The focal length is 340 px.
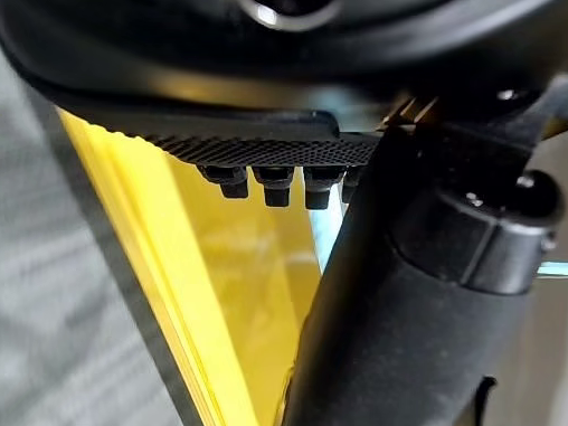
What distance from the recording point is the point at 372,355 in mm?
71

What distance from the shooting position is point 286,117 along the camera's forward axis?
0.202 ft

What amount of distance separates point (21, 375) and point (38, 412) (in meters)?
0.071

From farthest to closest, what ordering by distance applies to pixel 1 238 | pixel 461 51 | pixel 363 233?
pixel 1 238, pixel 363 233, pixel 461 51

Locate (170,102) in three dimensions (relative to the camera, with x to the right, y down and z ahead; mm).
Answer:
(-19, -19, 59)

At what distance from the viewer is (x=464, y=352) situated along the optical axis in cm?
6.4

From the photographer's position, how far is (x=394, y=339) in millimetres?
67

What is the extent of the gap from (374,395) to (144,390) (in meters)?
0.749

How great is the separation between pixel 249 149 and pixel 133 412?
0.767 m

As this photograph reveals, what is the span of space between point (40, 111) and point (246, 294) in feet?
1.441

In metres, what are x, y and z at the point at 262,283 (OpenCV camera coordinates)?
(-0.043, 0.143, 0.678)

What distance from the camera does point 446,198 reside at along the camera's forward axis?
2.17 inches

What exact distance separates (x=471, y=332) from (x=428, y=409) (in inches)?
0.89

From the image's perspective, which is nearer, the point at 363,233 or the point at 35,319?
the point at 363,233

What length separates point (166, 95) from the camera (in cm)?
5.8

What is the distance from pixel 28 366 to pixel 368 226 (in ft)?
2.155

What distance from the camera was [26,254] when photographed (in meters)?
0.529

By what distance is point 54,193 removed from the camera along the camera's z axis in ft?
1.829

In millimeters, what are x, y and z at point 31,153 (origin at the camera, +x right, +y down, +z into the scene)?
(-376, -88, 535)

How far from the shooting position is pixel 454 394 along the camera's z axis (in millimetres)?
68

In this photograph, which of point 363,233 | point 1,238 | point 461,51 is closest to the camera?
point 461,51

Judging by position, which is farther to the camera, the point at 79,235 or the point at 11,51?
the point at 79,235

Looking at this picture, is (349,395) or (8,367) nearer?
(349,395)
